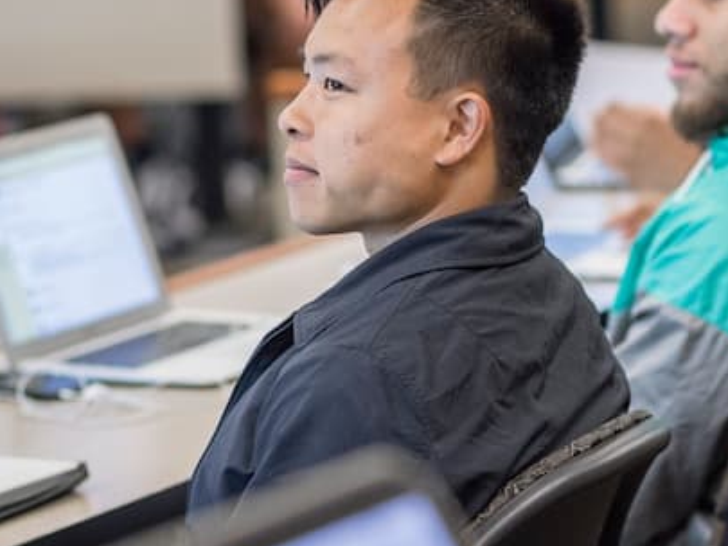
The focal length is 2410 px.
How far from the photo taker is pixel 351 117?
7.33ft

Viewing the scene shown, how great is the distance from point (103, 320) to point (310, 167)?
2.21 ft

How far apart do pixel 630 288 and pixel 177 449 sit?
1.73 ft

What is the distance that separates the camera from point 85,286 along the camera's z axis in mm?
2863

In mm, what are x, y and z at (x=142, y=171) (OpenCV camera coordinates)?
(-596, -274, 6556)

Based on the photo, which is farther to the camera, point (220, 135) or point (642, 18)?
point (642, 18)

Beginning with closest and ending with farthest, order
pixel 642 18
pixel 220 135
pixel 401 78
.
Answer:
1. pixel 401 78
2. pixel 220 135
3. pixel 642 18

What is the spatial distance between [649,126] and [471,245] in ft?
3.95

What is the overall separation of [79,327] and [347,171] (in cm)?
70

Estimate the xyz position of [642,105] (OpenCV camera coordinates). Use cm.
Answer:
(39, -24, 338)

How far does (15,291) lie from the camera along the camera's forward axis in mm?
2794

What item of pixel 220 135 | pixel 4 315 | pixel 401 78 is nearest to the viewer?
pixel 401 78

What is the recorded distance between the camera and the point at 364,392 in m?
1.96

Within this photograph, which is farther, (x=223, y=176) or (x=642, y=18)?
(x=642, y=18)

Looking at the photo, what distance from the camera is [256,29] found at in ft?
20.3

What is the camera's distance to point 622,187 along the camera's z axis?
138 inches

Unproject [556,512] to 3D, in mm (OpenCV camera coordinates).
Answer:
(146, 182, 1823)

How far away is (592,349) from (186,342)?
0.79m

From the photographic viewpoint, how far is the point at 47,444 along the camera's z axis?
8.11 ft

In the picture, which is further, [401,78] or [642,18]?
[642,18]

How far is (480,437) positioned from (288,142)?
46 centimetres

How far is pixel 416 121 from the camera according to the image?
222cm

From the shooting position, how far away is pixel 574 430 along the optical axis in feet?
6.74
